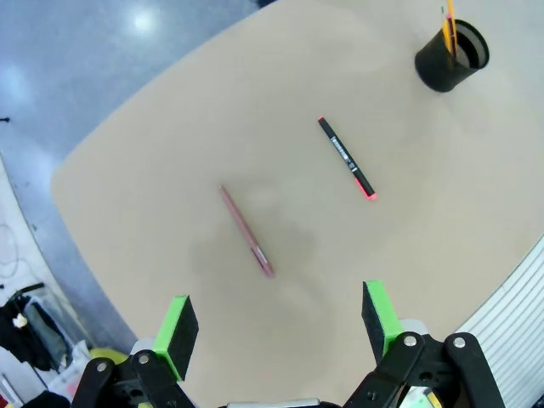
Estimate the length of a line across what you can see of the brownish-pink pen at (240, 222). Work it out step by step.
True size ≈ 14.1 cm
Endpoints: (220, 187), (271, 276)
Size in the image = √((271 − 220)² + (276 − 187)²) = 103 px
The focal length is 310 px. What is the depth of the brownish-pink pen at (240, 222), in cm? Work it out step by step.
Depth = focal length × true size / size in the image = 310 × 14.1 / 103 = 42.4 cm
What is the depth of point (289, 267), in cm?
42.2
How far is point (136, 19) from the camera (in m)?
1.367
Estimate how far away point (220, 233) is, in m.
0.421
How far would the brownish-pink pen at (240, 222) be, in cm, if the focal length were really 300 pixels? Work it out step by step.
Depth = focal length × true size / size in the image = 300 × 14.1 / 103 = 41.1 cm
